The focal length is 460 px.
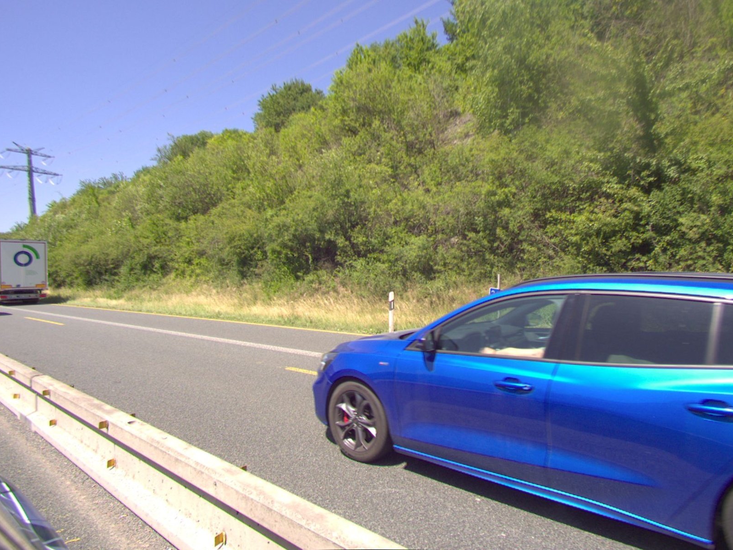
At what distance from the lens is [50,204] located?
7149 centimetres

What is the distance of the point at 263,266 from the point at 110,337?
8171 millimetres

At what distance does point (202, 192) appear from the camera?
28398 millimetres

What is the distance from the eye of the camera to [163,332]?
13.2 meters

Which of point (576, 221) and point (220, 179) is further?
point (220, 179)

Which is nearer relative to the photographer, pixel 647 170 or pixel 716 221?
pixel 716 221

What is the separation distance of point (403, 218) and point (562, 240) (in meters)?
6.74

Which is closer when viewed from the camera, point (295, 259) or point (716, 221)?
point (716, 221)

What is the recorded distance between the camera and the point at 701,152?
11.0m

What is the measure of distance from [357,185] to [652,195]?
998 centimetres

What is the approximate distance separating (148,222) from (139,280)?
386cm

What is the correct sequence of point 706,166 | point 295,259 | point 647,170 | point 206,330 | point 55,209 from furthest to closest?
1. point 55,209
2. point 295,259
3. point 206,330
4. point 647,170
5. point 706,166

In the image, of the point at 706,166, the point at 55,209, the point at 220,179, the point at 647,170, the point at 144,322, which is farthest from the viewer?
the point at 55,209

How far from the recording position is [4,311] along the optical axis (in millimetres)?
19247

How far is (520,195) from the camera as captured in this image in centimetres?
1322

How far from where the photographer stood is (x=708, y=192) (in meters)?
9.87

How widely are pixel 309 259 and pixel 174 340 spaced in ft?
24.0

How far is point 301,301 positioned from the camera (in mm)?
17714

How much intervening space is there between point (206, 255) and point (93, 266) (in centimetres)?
1472

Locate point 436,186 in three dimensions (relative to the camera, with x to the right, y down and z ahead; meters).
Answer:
(2.45, -2.99, 15.85)

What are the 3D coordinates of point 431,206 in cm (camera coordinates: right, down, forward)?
(214, -221, 1498)

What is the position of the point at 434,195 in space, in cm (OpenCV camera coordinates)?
(239, -274, 1607)

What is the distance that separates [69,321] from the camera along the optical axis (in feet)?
59.3
